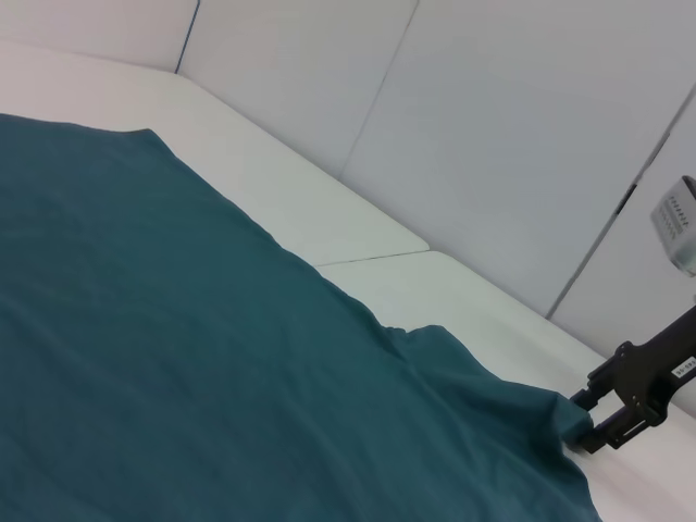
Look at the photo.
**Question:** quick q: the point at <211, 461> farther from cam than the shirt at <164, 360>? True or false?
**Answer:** false

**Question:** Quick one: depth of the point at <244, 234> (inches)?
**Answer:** 27.1 in

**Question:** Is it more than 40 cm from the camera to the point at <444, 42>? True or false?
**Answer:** true

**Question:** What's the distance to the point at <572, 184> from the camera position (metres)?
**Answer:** 0.836 m

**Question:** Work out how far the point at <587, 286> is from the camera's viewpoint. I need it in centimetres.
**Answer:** 83.8 cm

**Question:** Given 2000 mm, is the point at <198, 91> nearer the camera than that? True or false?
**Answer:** true

